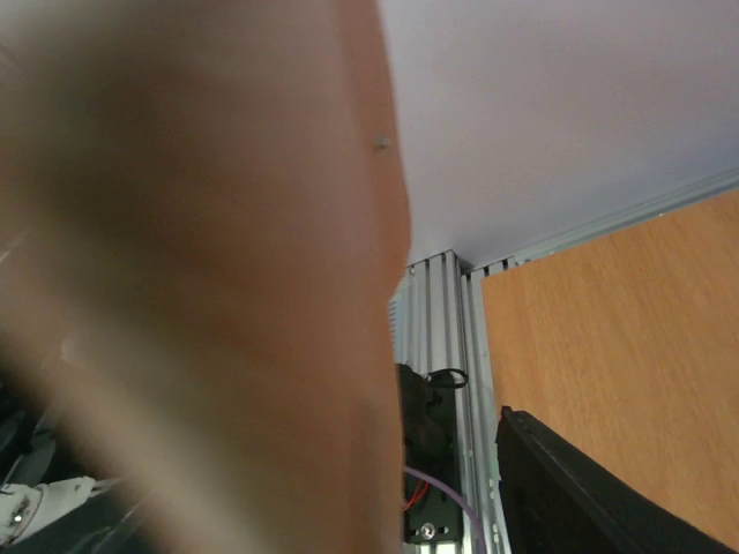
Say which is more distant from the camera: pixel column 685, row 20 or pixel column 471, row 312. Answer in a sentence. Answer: Pixel column 471, row 312 is the farther one.
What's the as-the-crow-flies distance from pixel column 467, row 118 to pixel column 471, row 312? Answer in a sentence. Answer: The distance is about 26.2 centimeters.
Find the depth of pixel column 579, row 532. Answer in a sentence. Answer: I'd estimate 6.3 centimeters.
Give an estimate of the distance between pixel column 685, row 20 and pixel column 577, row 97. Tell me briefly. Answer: Somewhere around 11.4 centimeters.
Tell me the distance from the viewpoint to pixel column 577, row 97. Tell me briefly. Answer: 51.8 centimeters from the camera.
